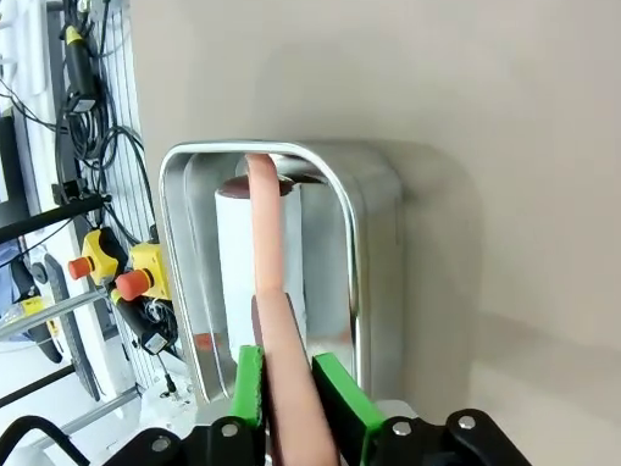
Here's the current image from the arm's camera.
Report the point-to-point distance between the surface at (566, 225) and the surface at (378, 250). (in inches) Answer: 3.0 in.
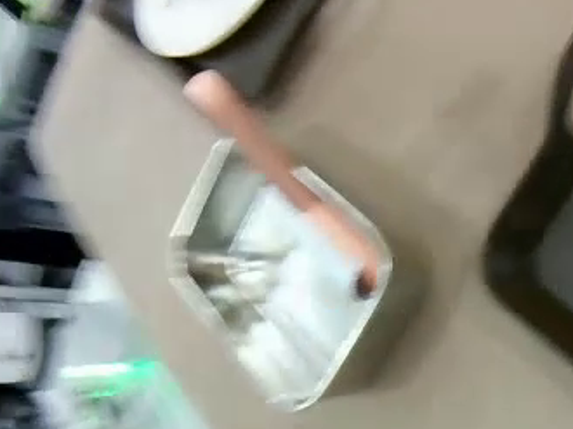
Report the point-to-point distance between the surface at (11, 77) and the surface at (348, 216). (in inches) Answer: 57.8 in.
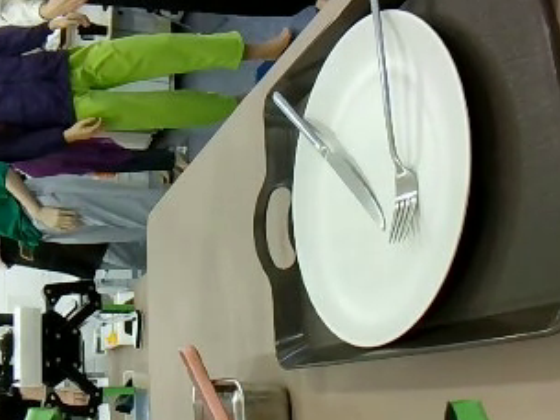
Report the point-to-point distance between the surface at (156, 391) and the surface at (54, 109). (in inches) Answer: 61.2 in.
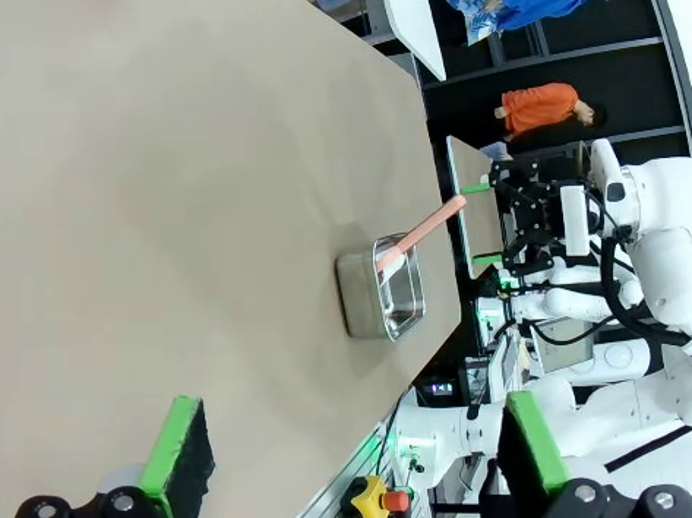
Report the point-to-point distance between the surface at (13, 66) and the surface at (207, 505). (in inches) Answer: 13.2 in.
